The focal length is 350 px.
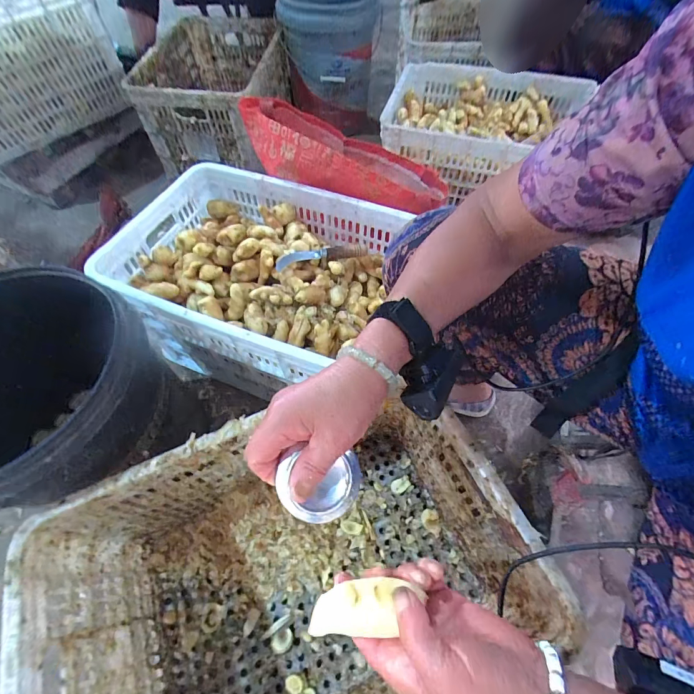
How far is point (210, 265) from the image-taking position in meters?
0.65

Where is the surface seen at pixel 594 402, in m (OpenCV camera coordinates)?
(0.304, 0.069, 0.432)

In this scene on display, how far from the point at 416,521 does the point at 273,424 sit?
49.0cm

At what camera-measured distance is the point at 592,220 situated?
25.6cm

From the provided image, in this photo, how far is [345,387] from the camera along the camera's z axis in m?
0.26

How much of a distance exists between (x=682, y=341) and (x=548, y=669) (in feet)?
0.75

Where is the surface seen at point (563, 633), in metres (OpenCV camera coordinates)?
(0.211, 0.279, 0.343)

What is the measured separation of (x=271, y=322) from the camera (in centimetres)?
64.0

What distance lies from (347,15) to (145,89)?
608 millimetres

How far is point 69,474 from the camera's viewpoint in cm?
40.3

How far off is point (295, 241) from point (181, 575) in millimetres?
622

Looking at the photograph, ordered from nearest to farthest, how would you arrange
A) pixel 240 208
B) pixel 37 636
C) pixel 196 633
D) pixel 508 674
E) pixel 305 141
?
pixel 508 674 → pixel 37 636 → pixel 196 633 → pixel 305 141 → pixel 240 208

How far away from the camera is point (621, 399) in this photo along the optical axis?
15.90 inches

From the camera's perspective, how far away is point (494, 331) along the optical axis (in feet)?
1.36

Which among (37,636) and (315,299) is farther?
(315,299)

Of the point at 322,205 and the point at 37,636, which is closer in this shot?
the point at 37,636

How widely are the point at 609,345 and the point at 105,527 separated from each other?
26.85 inches

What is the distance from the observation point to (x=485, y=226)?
316 millimetres

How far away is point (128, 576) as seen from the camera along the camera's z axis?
540mm

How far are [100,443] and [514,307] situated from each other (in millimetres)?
507

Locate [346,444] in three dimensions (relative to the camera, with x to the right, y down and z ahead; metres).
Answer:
(-0.001, 0.070, 0.253)

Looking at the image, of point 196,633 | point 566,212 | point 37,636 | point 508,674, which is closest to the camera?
point 508,674

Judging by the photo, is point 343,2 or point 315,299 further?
point 343,2
